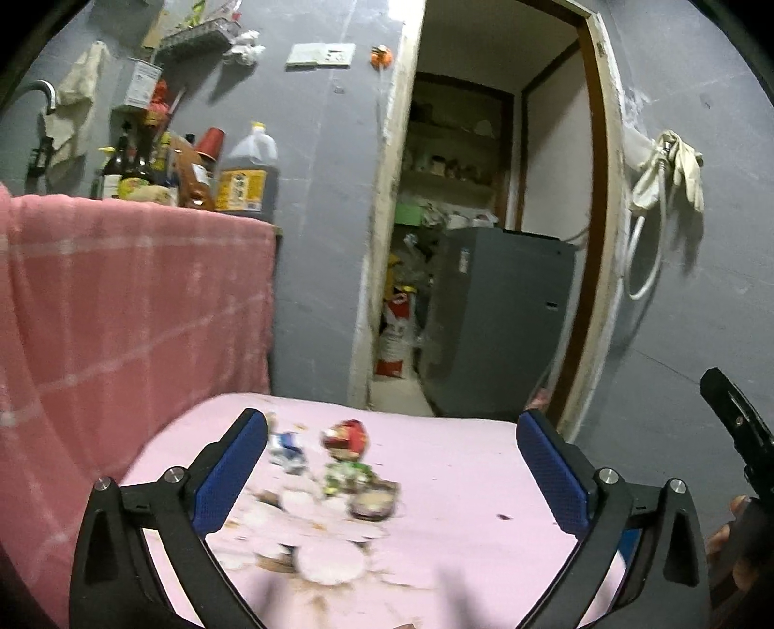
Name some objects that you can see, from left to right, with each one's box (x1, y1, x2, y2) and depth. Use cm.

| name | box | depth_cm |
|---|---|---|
| red plastic cup | [195, 127, 225, 162] | 52.8 |
| plastic jug | [215, 122, 279, 222] | 52.6 |
| red snack wrapper | [321, 419, 368, 461] | 29.7 |
| red and white sack | [376, 292, 415, 378] | 165.3 |
| gray refrigerator | [419, 228, 576, 421] | 109.1 |

